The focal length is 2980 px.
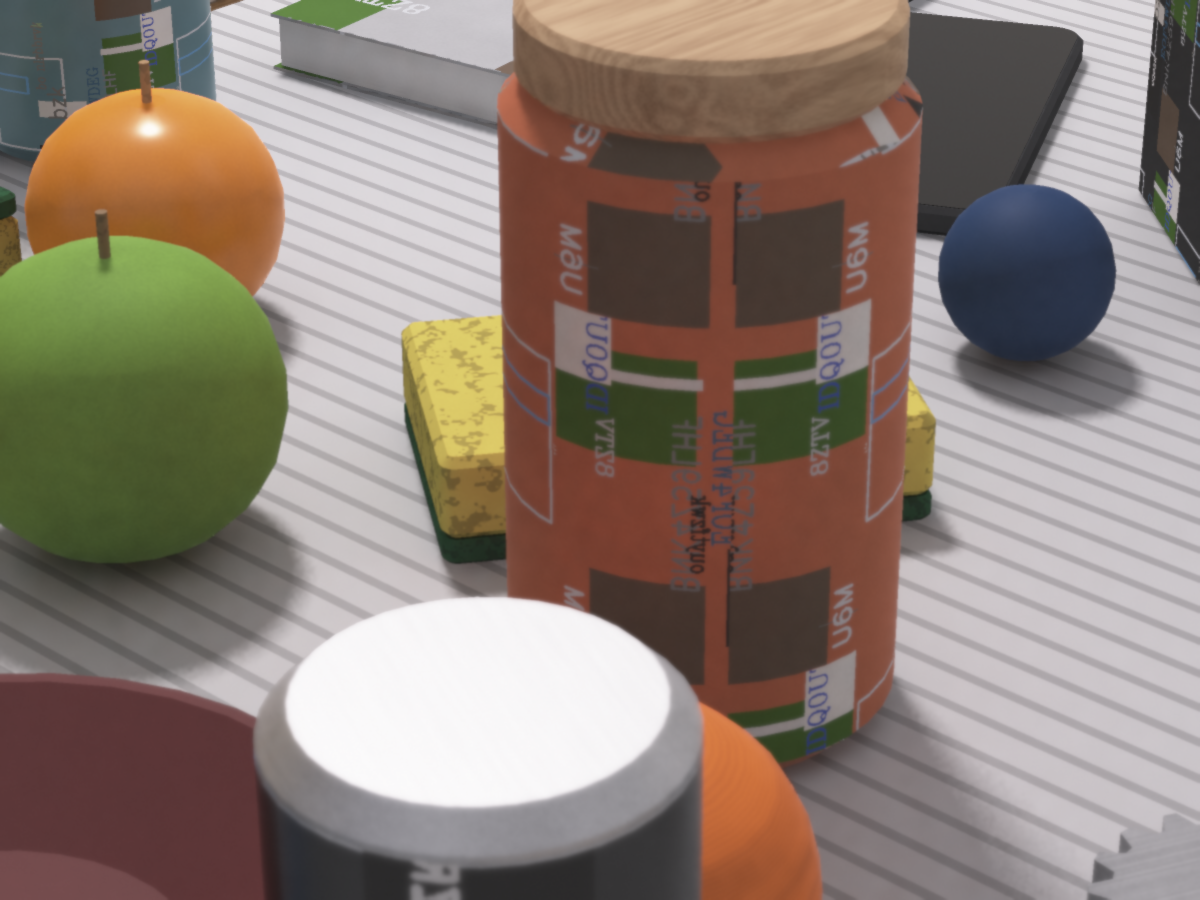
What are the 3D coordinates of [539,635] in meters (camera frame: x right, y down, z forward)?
(-0.007, 0.023, 0.362)

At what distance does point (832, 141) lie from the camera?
51.3 cm

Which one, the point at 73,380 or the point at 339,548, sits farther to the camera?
the point at 339,548

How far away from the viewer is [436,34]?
0.882 metres

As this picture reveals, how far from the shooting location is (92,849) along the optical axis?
0.543 m

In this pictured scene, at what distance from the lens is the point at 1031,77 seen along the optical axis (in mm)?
876

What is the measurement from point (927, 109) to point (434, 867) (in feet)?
1.820

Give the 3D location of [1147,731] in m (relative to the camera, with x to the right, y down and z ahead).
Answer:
(0.107, 0.055, 0.585)

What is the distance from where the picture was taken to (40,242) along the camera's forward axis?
0.721 meters

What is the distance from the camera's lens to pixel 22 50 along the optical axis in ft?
2.690

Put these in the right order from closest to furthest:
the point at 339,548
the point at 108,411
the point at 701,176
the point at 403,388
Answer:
the point at 701,176, the point at 108,411, the point at 339,548, the point at 403,388

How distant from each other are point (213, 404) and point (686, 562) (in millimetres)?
122

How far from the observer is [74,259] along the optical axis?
2.043ft

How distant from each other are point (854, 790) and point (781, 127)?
5.32 inches

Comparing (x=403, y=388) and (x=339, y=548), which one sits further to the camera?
(x=403, y=388)

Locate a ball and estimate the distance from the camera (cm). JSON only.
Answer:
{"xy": [1026, 272], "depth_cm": 70.2}

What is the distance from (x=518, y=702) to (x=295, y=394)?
1.226ft

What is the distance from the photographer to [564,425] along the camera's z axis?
54.0 centimetres
